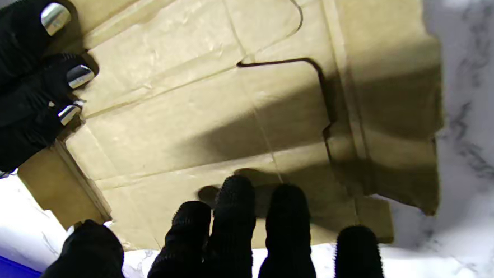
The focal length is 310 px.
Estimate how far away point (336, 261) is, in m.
0.12
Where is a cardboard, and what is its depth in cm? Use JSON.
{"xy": [268, 79], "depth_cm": 11.5}
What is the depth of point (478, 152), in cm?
11.2
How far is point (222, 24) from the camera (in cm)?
11.0
